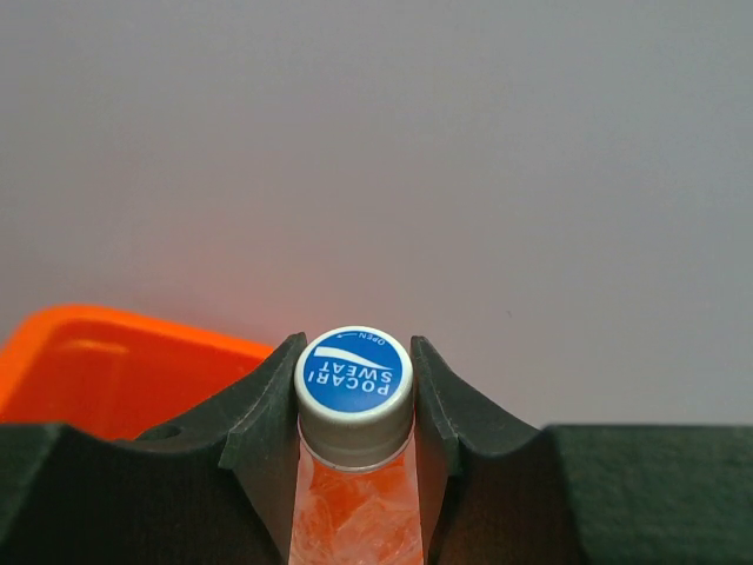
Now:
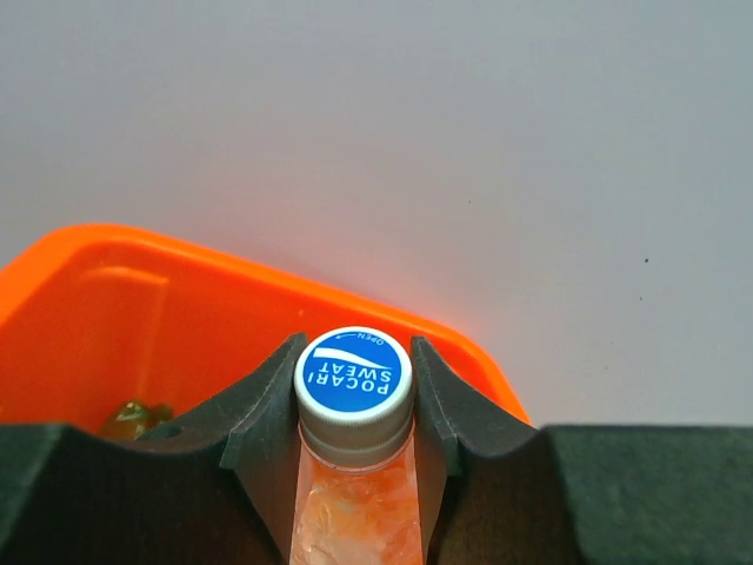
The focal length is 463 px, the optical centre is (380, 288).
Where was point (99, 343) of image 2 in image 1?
[64, 407]
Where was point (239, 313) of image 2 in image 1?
[189, 374]
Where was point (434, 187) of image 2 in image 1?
[349, 265]
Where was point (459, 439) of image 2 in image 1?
on the gripper
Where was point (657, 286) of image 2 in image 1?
[522, 335]
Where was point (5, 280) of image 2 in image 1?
[0, 361]
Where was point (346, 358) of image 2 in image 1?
moved
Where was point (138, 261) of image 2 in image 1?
[102, 335]
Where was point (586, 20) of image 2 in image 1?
[454, 149]
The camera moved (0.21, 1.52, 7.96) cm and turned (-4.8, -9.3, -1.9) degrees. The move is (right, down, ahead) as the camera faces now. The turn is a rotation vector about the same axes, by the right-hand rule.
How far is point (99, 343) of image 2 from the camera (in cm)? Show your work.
In image 1: (64, 407)
Lens distortion: small
Corrected for the turn = (64, 407) rotated by (4.8, 9.3, 1.9) degrees = (165, 350)
Shift in x = 165 - 99 = 66 px
Pixels from centre = 165 - 380 = -215 px
Depth = (focal length × move right - pixels from centre × move ahead) / shift = (463 × 0.21 - (-215) × 7.96) / 66 = (97.23 - (-1711.4)) / 66 = 1808.63 / 66 = 27.4 cm
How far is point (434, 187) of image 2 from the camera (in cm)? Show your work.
In image 1: (349, 265)
Lens distortion: small
Corrected for the turn = (349, 265) rotated by (4.8, 9.3, 1.9) degrees = (426, 226)
Shift in y = 226 - 187 = 39 px
Pixels from centre = 226 - 288 = -62 px
Depth = (focal length × move down - pixels from centre × move ahead) / shift = (463 × 1.52 - (-62) × 7.96) / 39 = (703.76 - (-493.52)) / 39 = 1197.28 / 39 = 30.7 cm
